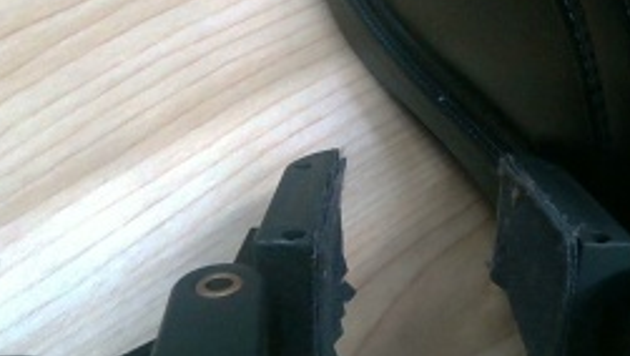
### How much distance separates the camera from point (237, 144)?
approximately 14 centimeters

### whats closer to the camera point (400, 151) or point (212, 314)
point (212, 314)

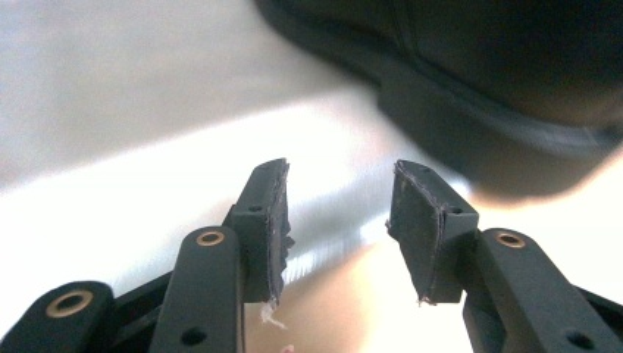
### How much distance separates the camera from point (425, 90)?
approximately 15 centimeters

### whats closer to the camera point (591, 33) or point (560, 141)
point (591, 33)

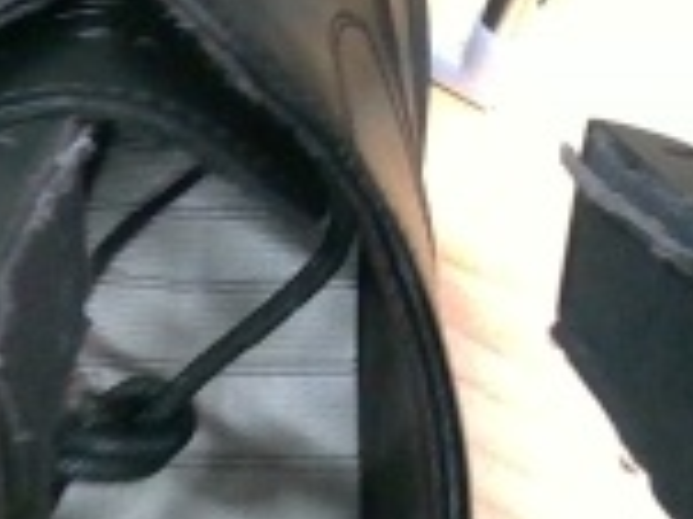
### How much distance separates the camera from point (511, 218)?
approximately 22 centimeters

